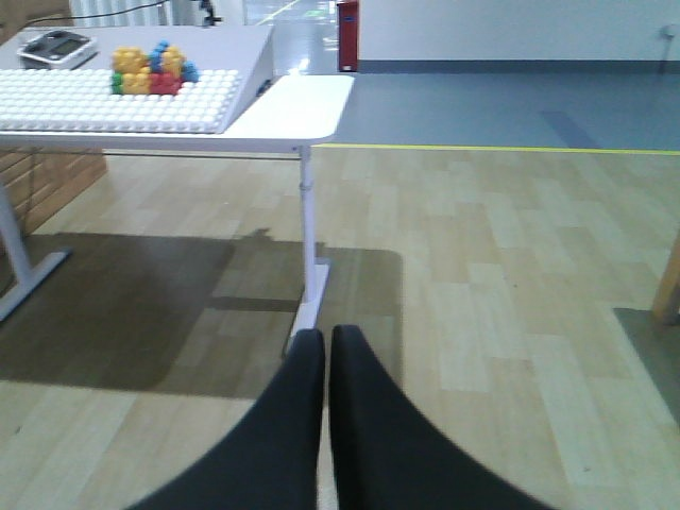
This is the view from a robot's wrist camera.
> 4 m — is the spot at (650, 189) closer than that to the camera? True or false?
True
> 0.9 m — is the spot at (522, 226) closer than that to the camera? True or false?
False
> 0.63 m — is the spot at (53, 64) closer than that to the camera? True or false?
False
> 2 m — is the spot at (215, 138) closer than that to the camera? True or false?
True
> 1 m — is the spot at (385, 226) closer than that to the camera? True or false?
False
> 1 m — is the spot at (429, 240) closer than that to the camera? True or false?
False
